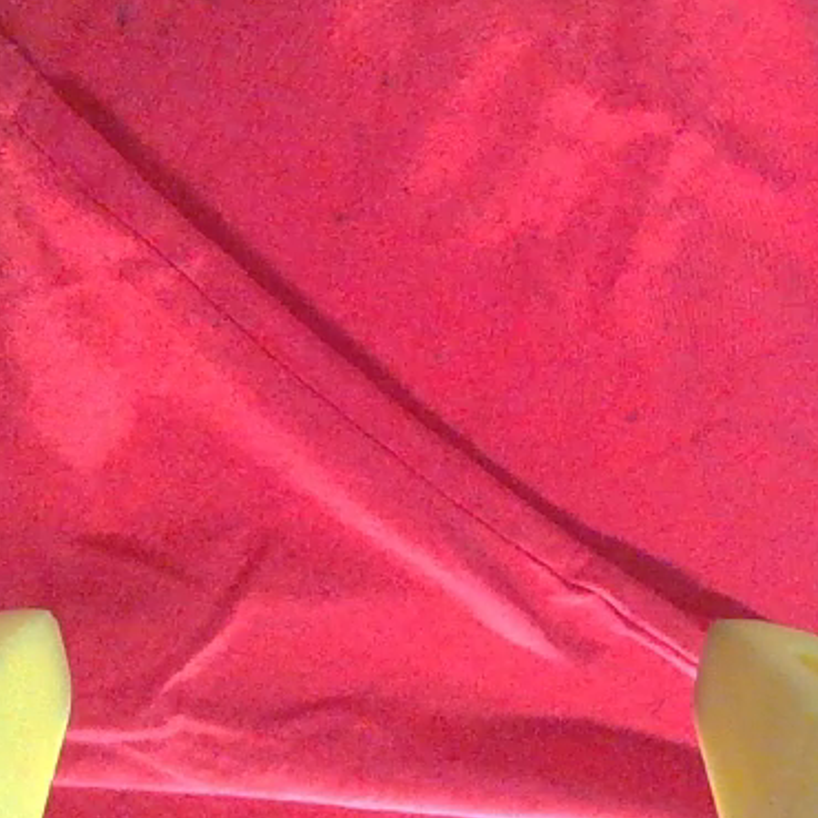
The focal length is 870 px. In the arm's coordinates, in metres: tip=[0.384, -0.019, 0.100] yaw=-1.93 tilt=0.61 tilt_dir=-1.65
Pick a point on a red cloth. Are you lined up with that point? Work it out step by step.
Red cloth: pixel (396, 264)
Going straight down, the gripper lands at: (132, 421)
Offset right in the image ≈ 0.059 m
Offset up in the image ≈ 0.023 m
Image right, in the arm's axes = (cos(yaw), sin(yaw)) = (cos(-1.93), sin(-1.93)) = (-0.352, -0.936)
Image up, in the arm's axes = (-sin(yaw), cos(yaw)) = (0.936, -0.352)
Move = offset right × image right + offset up × image up = 0.059 × (-0.352, -0.936) + 0.023 × (0.936, -0.352) = (0.001, -0.063) m
Goal = tip + move = (0.384, -0.019) + (0.001, -0.063) = (0.385, -0.082) m
Length of the move = √(0.001² + (-0.063)²) = 0.063 m
Lined up (within 0.02 m)? 0.063 ≥ 0.02, so no
